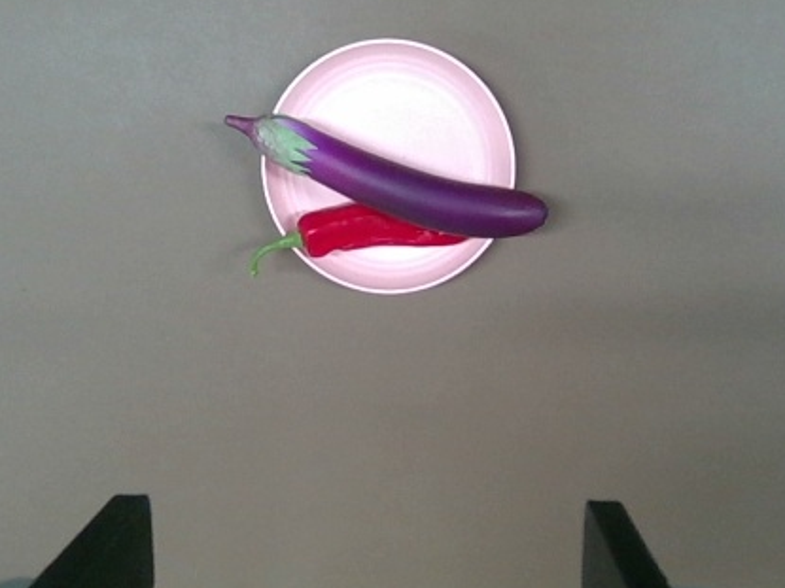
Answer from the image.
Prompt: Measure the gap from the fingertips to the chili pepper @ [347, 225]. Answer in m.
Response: Approximately 0.417 meters.

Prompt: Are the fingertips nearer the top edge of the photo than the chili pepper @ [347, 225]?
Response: No.

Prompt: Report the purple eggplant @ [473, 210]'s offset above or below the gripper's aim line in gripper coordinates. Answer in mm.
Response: Shift 70 millimeters up.

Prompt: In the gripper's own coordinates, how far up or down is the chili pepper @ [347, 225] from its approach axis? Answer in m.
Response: It's 0.058 meters up in the gripper's frame.

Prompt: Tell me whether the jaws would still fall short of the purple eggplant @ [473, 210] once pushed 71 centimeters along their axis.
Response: No

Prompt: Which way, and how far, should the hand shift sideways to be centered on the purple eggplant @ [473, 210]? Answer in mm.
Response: 53 millimeters to the right, approximately.

